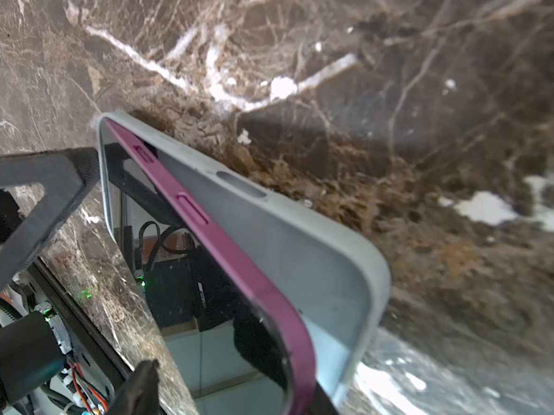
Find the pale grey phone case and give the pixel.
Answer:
[312, 267]

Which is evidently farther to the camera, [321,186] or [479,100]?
[321,186]

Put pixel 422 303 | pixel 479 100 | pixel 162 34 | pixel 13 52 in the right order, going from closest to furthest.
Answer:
1. pixel 479 100
2. pixel 422 303
3. pixel 162 34
4. pixel 13 52

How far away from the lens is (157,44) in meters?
0.13

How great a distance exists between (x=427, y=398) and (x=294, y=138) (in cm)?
8.8

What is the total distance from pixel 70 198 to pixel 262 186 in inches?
3.11

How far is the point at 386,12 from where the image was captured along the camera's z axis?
0.279ft

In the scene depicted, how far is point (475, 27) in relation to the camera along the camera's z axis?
7.8cm

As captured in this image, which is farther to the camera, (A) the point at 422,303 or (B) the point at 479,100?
(A) the point at 422,303

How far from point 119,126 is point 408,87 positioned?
0.12m

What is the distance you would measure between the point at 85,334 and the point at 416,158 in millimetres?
300

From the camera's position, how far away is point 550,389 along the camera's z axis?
94mm

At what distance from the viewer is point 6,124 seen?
0.25m

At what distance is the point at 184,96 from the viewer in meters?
0.13

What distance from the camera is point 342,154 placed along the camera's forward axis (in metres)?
0.10

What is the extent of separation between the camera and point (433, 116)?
0.09 meters

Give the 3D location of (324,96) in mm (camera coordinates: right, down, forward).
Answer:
(14, -32, 99)

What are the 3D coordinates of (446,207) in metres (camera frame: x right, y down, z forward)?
(0.043, 0.000, 0.092)
